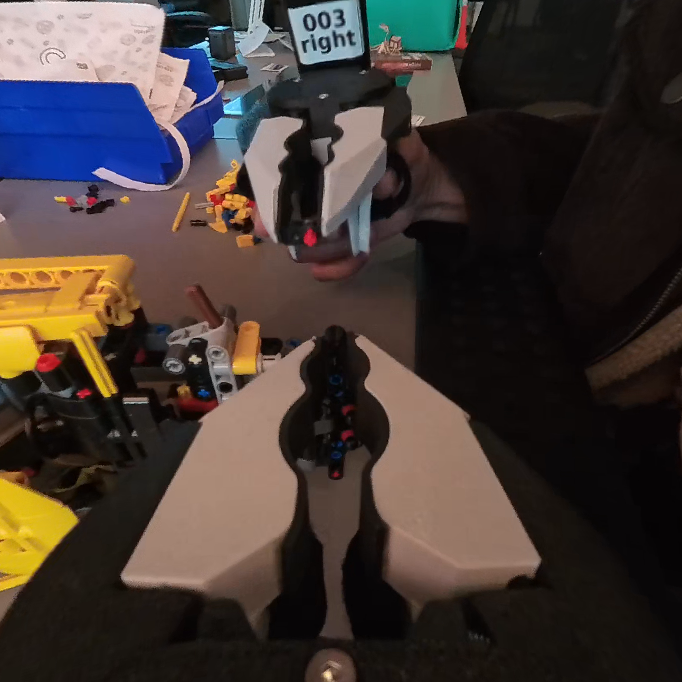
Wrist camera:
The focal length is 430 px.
The photo places pixel x=644, y=50 at a depth of 9.4 inches.
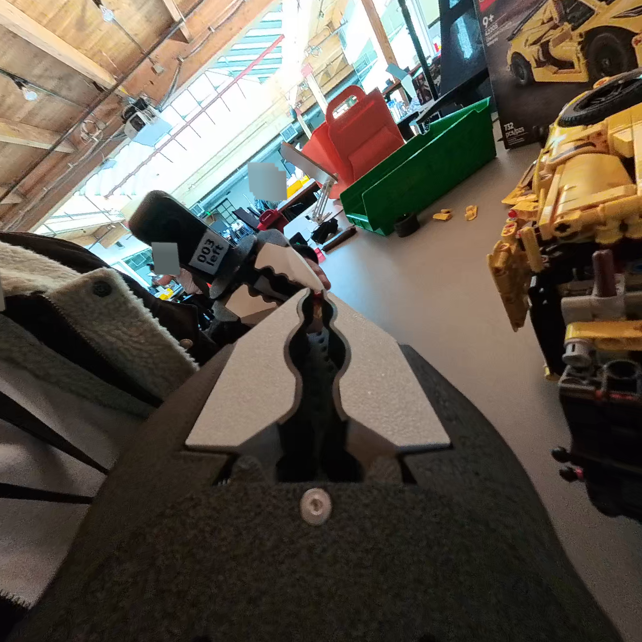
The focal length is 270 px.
The photo places pixel x=364, y=168 at a depth of 40.6 inches.
